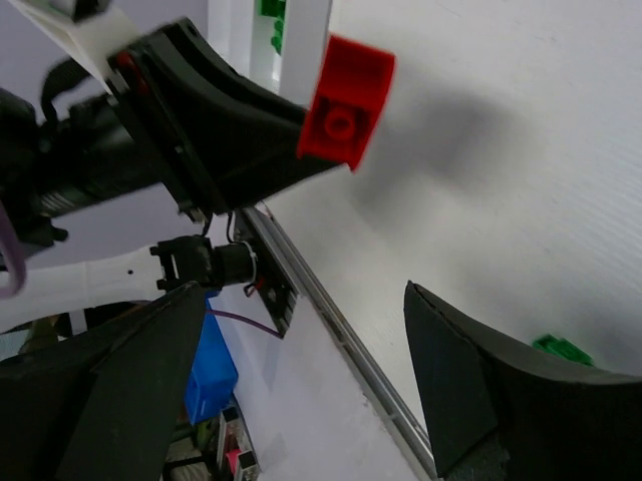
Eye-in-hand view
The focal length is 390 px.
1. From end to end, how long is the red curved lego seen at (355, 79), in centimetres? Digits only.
5.5
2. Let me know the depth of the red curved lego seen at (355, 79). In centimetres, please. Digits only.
17.8
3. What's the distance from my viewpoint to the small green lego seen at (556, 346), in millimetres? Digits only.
213
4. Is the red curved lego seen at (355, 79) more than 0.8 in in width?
yes
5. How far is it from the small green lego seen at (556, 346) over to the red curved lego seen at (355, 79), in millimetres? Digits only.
176
